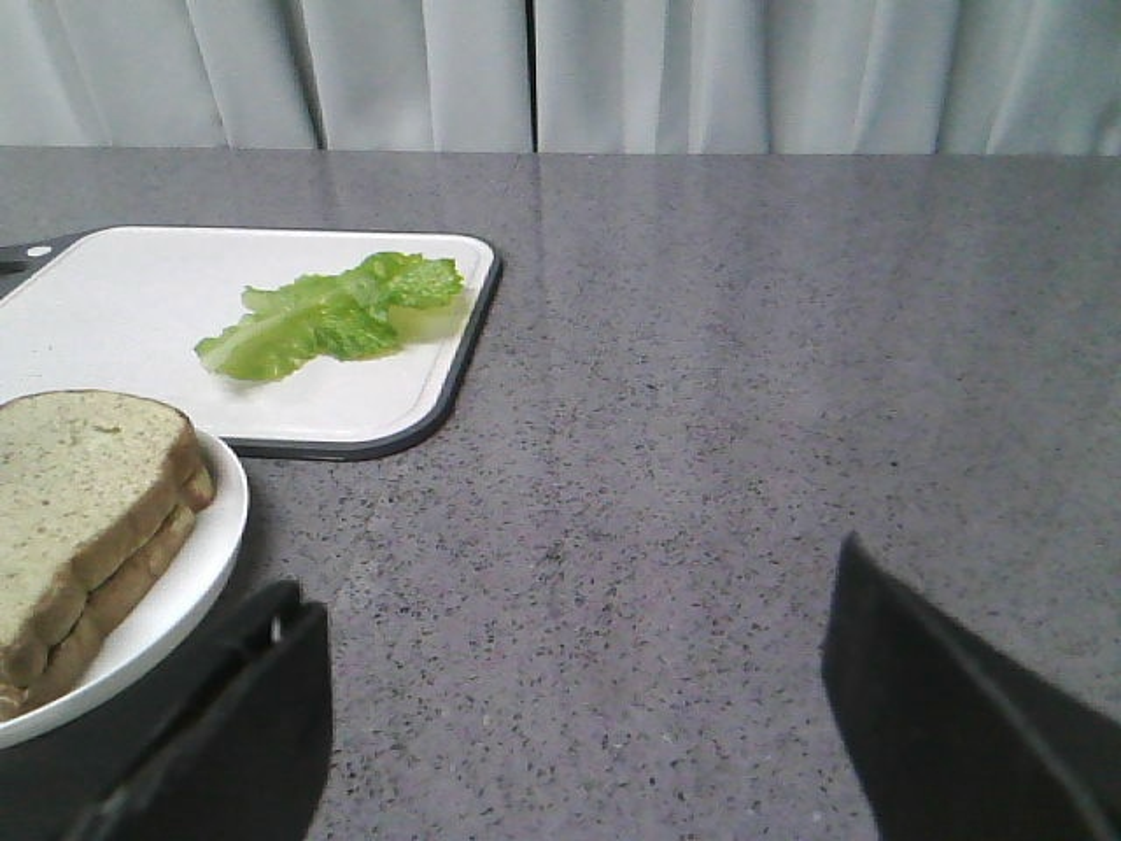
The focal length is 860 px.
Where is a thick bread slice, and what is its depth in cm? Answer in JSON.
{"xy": [98, 465], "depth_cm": 35.3}
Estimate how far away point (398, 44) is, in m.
0.731
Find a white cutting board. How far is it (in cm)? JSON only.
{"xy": [114, 314], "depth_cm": 53.1}
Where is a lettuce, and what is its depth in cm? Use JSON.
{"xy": [298, 323], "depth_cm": 48.4}
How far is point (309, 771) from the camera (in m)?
0.108
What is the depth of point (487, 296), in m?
0.540
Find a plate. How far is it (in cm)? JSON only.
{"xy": [177, 603], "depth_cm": 33.8}
